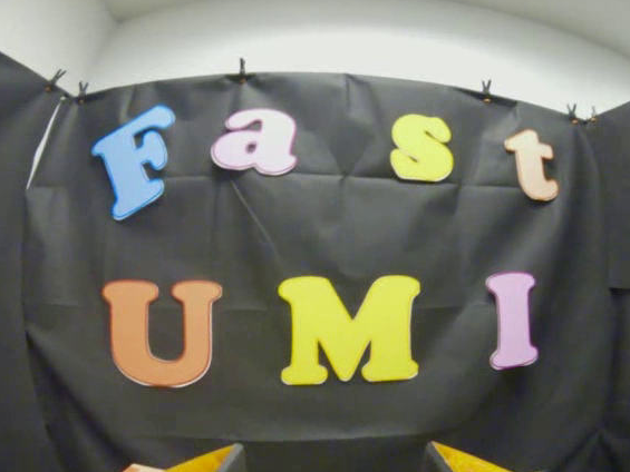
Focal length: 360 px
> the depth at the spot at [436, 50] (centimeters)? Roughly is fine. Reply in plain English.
The spot at [436, 50] sits 115 cm from the camera.
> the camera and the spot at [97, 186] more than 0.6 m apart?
Yep.
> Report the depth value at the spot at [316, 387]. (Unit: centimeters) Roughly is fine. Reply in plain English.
The distance between the lens and the spot at [316, 387] is 78 cm.
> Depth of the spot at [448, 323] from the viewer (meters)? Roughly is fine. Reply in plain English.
Seen from the camera, the spot at [448, 323] lies at a depth of 0.84 m.
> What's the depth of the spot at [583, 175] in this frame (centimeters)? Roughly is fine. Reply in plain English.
From where the picture was taken, the spot at [583, 175] is about 98 cm away.
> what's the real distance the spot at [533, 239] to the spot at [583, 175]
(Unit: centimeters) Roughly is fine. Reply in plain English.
A straight line from the spot at [533, 239] to the spot at [583, 175] would be 40 cm long.
